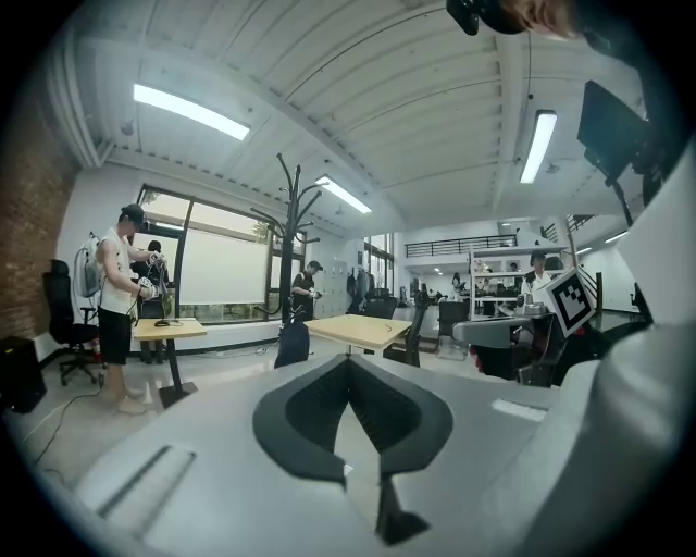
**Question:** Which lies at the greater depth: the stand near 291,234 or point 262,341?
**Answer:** Point 262,341.

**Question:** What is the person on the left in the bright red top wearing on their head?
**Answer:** A dark cap, but their top is white, not red

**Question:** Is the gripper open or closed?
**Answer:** The gripper looks partly open, with a gap between its dark jaws.

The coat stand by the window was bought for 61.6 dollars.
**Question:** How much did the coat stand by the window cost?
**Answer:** The coat stand by the window cost 61.6 dollars.

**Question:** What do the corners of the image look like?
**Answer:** Dark, with a round fisheye vignette

